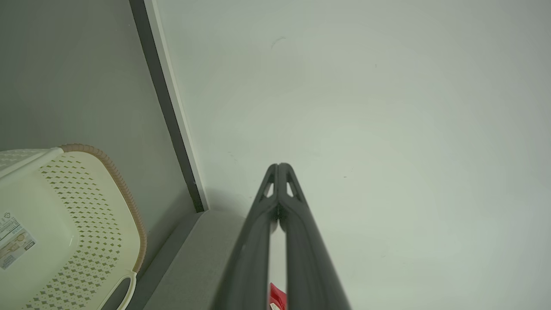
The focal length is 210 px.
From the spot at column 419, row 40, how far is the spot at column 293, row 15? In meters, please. Roughly 0.19 m in a straight line.
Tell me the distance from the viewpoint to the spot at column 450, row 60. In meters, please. That's 0.30 m.
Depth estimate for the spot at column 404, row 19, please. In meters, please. I'd estimate 0.30 m.
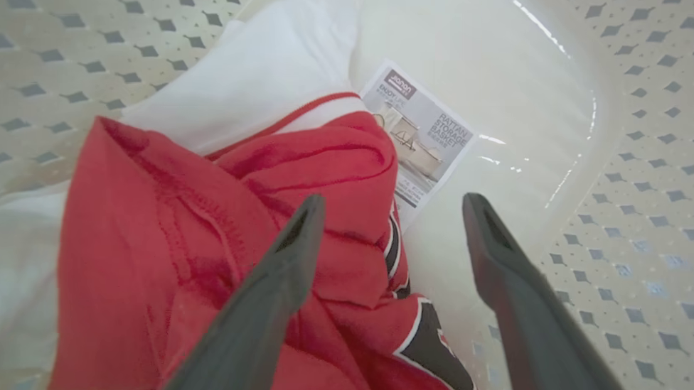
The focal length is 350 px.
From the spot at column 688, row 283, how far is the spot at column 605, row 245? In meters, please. Roughly 0.04 m in a straight line.
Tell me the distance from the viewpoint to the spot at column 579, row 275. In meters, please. That's 0.17 m.
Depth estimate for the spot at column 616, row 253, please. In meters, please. I'd estimate 0.15 m.
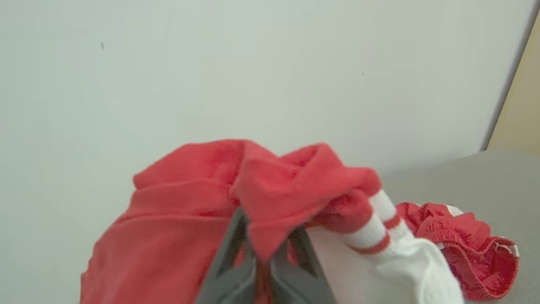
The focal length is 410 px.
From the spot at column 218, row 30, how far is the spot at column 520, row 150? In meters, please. Roughly 1.07 m in a straight line.
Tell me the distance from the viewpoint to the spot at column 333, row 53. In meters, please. That's 0.78 m.
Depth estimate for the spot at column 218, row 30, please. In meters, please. I'd estimate 0.61 m.
